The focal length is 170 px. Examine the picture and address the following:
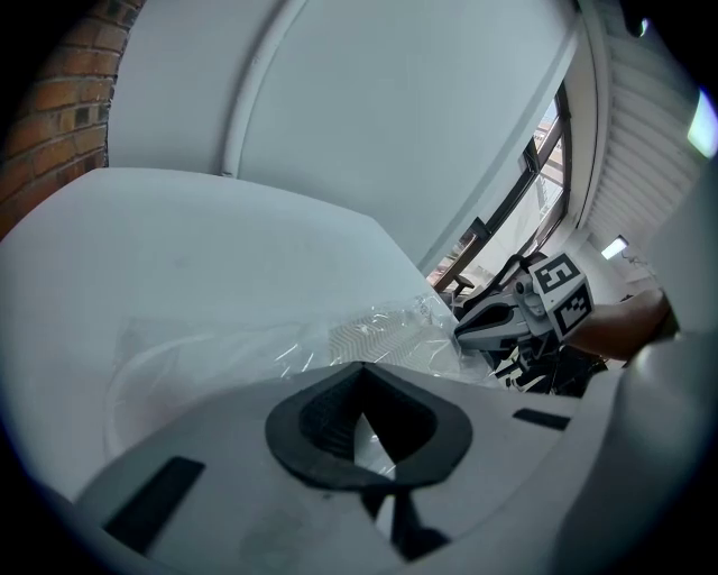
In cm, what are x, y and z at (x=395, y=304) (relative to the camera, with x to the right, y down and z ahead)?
(4.8, 2.7, 23.0)

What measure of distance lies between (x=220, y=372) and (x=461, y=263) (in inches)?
86.69

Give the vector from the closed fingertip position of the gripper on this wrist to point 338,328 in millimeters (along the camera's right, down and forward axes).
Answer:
(-29, -12, 48)

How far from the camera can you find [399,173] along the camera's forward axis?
1.670ft

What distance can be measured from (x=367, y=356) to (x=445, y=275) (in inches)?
83.44

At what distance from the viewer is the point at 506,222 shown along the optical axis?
159.5cm

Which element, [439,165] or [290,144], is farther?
[439,165]

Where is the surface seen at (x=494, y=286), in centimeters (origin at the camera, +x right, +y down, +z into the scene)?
(104.0, 1.1, 112.3)

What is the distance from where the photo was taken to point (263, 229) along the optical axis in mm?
212

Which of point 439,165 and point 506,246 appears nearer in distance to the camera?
point 439,165

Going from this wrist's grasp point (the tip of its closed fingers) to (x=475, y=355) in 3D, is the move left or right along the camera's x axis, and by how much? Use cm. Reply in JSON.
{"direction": "right", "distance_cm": 16.3}

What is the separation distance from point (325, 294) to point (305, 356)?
0.075 m

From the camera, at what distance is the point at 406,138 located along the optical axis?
1.391 feet

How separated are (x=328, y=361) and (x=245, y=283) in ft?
0.341

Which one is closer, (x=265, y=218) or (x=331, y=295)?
(x=331, y=295)

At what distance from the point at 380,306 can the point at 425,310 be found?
0.088m

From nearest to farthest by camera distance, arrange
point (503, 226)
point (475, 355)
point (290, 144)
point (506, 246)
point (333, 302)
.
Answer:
point (333, 302), point (475, 355), point (290, 144), point (503, 226), point (506, 246)

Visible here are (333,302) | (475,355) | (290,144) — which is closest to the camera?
(333,302)

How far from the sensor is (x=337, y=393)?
0.257 ft

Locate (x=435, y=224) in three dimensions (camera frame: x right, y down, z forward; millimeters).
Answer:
(359, -294, 746)

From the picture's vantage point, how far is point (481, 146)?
497 millimetres

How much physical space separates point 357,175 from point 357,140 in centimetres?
10.4

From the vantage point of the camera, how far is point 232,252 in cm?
15.8

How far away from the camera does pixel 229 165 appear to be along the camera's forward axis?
299mm

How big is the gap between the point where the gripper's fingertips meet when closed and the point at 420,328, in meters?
0.123

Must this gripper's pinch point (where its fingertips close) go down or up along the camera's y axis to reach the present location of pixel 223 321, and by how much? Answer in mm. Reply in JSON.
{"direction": "up", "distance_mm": 26}

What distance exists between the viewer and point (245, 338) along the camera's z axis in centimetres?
10.8
